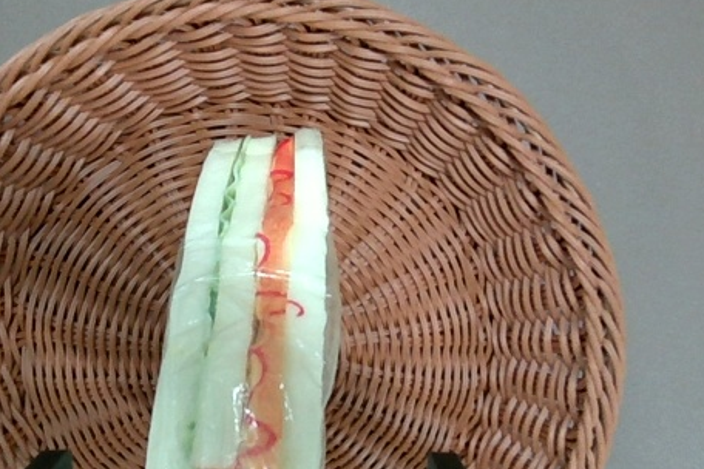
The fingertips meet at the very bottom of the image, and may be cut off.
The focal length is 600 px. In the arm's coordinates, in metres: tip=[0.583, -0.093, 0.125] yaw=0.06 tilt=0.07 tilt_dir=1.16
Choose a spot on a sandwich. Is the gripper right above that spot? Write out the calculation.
Sandwich: at (250, 346)
Going straight down, the gripper lands at: (254, 460)
Offset right in the picture ≈ -0.001 m
Offset up in the picture ≈ 0.028 m
Picture right, in the arm's axes = (cos(yaw), sin(yaw)) = (cos(0.06), sin(0.06)) = (0.998, 0.060)
Picture up, in the arm's axes = (-sin(yaw), cos(yaw)) = (-0.060, 0.998)
Move = offset right · picture right + offset up · picture up = -0.001 · (0.998, 0.060) + 0.028 · (-0.060, 0.998) = (-0.003, 0.028) m
New position = tip + move = (0.583, -0.093) + (-0.003, 0.028) = (0.580, -0.065) m
Length of the move = √((-0.003)² + 0.028²) = 0.028 m
Lined up (within 0.02 m)? 0.028 ≥ 0.02, so no
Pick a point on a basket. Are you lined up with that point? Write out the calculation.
Basket: at (3, 276)
Going straight down, the gripper lands at: (254, 460)
Offset right in the picture ≈ -0.113 m
Offset up in the picture ≈ 0.041 m
Picture right, in the arm's axes = (cos(yaw), sin(yaw)) = (cos(0.06), sin(0.06)) = (0.998, 0.060)
Picture up, in the arm's axes = (-sin(yaw), cos(yaw)) = (-0.060, 0.998)
Move = offset right · picture right + offset up · picture up = -0.113 · (0.998, 0.060) + 0.041 · (-0.060, 0.998) = (-0.115, 0.034) m
New position = tip + move = (0.583, -0.093) + (-0.115, 0.034) = (0.468, -0.059) m
Length of the move = √((-0.115)² + 0.034²) = 0.120 m
Lined up (within 0.02 m)? 0.120 ≥ 0.02, so no
